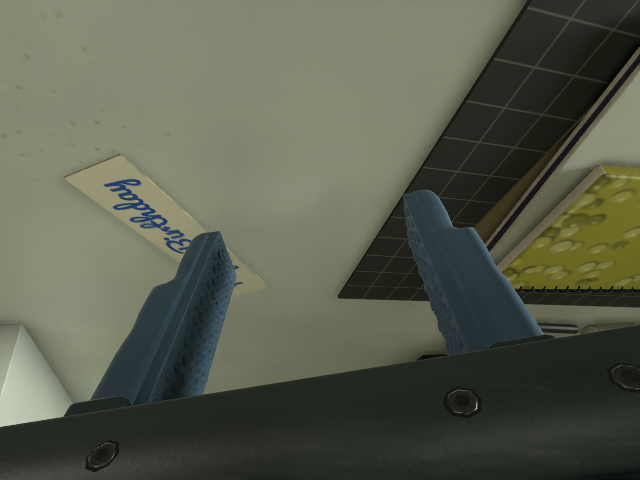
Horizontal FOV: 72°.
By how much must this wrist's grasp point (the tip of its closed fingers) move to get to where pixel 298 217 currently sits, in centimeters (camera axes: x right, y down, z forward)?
(-1.4, -1.5, 15.5)

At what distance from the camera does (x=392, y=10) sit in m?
0.191

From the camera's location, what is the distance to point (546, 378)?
0.057m

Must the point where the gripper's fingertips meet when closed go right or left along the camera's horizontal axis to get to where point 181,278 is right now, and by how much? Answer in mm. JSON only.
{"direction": "left", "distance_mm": 38}

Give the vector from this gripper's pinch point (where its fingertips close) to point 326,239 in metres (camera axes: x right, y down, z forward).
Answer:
(0.006, 0.001, 0.182)

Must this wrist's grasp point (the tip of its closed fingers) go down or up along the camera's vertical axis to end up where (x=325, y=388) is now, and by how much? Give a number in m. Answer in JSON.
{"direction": "down", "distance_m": 0.023}

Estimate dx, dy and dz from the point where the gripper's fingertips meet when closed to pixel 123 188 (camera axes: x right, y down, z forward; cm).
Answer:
(-11.7, -3.0, 11.1)

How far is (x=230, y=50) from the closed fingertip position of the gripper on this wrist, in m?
0.105

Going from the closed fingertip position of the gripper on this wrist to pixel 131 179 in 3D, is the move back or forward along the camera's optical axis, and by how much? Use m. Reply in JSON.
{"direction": "forward", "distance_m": 0.105}

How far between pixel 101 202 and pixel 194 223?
58 mm

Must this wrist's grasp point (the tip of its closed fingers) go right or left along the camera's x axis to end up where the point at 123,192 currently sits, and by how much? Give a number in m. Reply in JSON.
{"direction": "left", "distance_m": 0.118}

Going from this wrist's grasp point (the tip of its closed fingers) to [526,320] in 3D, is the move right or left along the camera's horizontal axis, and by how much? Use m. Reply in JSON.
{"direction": "right", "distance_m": 0.041}

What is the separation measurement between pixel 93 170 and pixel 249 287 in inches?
6.66

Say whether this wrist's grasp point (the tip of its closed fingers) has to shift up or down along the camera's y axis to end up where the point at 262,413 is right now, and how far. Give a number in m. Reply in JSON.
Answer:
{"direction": "down", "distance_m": 0.026}

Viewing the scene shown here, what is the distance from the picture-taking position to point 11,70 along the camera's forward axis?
7.71 inches

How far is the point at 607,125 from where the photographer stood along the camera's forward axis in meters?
0.244

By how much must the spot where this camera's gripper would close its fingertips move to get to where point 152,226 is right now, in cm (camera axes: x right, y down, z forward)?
(-11.2, -0.8, 14.4)

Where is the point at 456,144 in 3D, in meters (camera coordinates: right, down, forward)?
(0.081, -0.057, 0.260)

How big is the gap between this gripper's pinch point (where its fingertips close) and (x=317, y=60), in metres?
0.101

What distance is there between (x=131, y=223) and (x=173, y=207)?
34 mm
